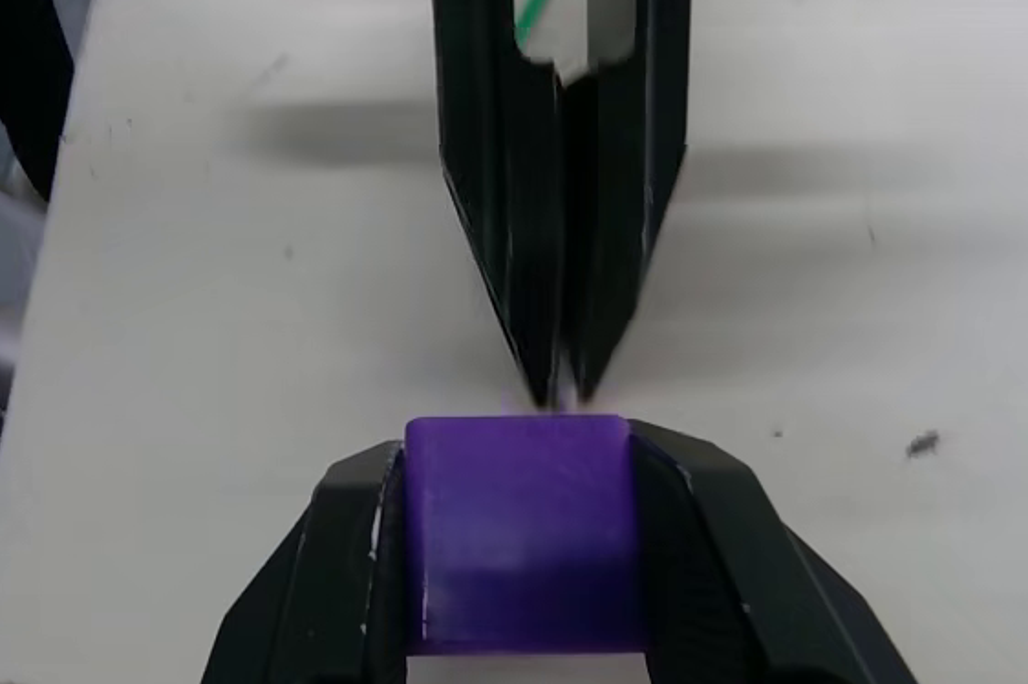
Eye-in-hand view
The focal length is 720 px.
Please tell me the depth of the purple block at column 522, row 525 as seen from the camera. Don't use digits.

eight centimetres

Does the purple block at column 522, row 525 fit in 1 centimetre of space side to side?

no

